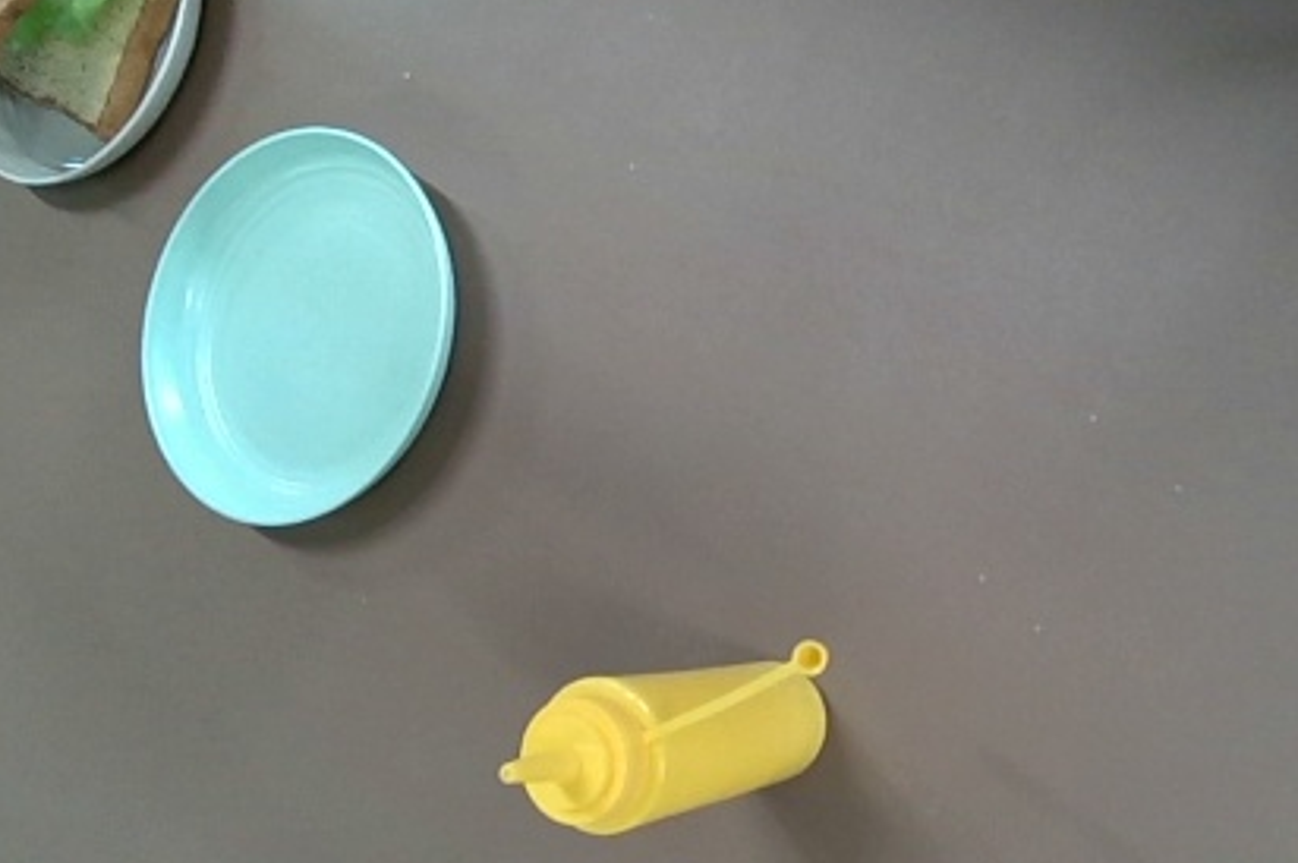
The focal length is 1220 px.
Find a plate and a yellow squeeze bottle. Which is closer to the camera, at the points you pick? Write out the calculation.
Plate: pixel (297, 332), depth ~ 61.8 cm
Yellow squeeze bottle: pixel (628, 751), depth ~ 35.7 cm
Compare the depths: 35.7 < 61.8
Answer: yellow squeeze bottle
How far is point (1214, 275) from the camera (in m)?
0.443
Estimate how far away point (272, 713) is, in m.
0.608
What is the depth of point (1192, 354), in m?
0.444
